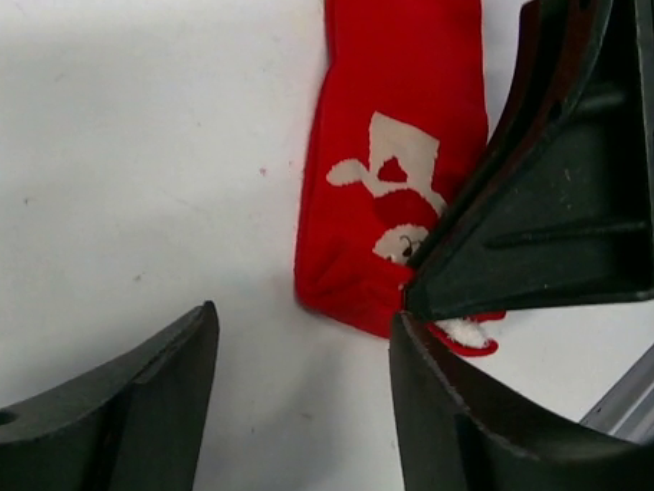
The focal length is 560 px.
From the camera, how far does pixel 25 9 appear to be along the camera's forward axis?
0.508 feet

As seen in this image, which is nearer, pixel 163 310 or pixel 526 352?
pixel 163 310

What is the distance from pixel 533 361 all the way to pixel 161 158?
19.0cm

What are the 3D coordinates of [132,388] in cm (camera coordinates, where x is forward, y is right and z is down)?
(8.9, -3.1, 2.3)

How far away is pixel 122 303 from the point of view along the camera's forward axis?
157 millimetres

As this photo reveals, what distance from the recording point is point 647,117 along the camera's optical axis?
0.528 ft

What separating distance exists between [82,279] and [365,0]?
153mm

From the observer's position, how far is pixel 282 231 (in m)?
0.192

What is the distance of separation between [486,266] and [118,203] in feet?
0.384

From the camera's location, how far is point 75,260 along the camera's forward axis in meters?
0.152

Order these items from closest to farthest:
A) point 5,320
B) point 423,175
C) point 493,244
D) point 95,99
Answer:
point 5,320, point 95,99, point 493,244, point 423,175

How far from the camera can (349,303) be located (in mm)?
192

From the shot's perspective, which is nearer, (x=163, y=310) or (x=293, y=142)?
(x=163, y=310)

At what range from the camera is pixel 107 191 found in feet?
0.524

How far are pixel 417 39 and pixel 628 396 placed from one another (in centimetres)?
22.0

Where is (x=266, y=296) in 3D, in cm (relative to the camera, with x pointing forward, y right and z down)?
(18.4, -2.0, 1.7)

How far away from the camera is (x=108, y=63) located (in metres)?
0.166

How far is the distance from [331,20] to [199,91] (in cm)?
6.6

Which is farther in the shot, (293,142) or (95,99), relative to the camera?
(293,142)

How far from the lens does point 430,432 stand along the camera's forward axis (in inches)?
3.53

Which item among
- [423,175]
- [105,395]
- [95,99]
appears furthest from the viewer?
[423,175]

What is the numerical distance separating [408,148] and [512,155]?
1.84 inches

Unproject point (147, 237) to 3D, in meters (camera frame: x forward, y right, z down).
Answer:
(0.164, -0.053, -0.002)
